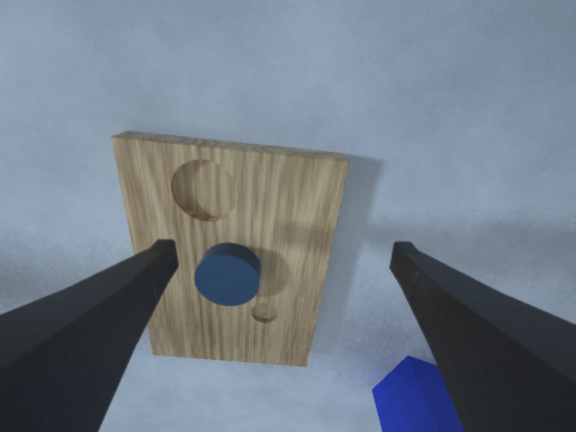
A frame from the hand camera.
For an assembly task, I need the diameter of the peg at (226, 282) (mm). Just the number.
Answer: 37
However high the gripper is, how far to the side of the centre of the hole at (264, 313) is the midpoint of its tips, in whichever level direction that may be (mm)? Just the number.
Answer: 74
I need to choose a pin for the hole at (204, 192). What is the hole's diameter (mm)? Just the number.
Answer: 35
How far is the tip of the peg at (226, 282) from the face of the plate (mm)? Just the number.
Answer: 13
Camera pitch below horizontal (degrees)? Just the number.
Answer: 62
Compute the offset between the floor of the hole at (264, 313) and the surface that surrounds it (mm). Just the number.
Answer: 4
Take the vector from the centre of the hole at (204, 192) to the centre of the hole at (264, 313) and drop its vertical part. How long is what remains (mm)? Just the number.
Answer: 92
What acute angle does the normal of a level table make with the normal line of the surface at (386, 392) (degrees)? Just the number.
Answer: 90
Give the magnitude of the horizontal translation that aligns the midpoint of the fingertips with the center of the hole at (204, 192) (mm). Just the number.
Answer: 46
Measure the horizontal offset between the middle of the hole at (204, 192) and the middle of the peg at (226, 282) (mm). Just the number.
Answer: 51
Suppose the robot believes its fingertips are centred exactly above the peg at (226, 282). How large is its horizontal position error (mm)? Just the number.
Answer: 48
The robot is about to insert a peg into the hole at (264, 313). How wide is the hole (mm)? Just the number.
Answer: 19
